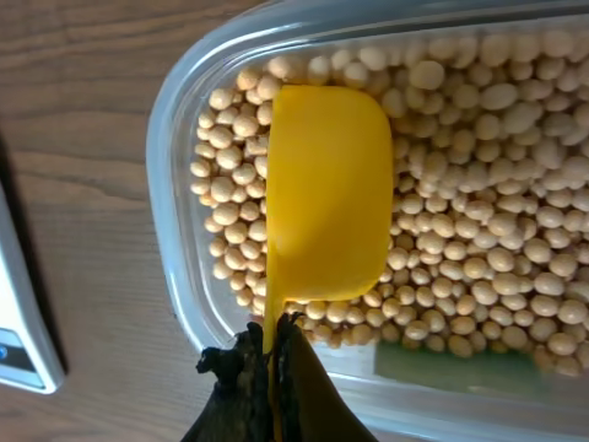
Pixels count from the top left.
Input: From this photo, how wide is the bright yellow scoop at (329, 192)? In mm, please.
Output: 32 millimetres
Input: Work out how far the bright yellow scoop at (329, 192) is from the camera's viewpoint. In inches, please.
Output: 4.0 inches
